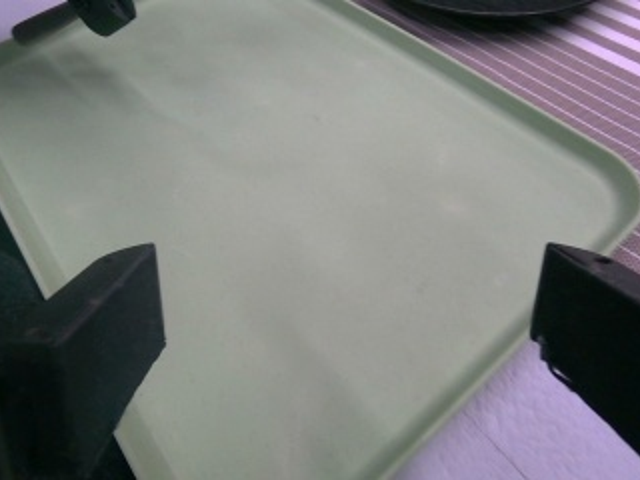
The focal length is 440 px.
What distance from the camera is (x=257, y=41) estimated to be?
316 millimetres

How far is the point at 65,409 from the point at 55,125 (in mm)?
273

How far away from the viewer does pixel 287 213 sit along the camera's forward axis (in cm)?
23.2

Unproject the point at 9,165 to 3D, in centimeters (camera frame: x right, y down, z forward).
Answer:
(-19.0, -4.6, 25.8)

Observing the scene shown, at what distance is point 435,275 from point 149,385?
0.139 meters

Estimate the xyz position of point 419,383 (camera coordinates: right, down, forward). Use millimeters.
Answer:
(41, 60, 183)

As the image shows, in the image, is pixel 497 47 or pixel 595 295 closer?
pixel 595 295

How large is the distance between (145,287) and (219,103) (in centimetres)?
21.8

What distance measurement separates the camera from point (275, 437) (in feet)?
0.567

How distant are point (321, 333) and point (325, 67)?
0.189 meters

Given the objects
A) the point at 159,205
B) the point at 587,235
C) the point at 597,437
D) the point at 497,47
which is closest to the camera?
the point at 597,437

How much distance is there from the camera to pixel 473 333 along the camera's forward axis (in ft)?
0.635

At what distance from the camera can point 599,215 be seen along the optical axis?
0.734ft

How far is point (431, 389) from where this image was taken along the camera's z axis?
18.1 cm

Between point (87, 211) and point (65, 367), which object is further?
point (87, 211)

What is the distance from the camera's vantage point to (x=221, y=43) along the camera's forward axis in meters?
0.317

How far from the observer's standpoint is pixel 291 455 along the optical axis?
0.555 ft

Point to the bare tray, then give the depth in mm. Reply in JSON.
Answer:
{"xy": [305, 189], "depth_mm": 241}
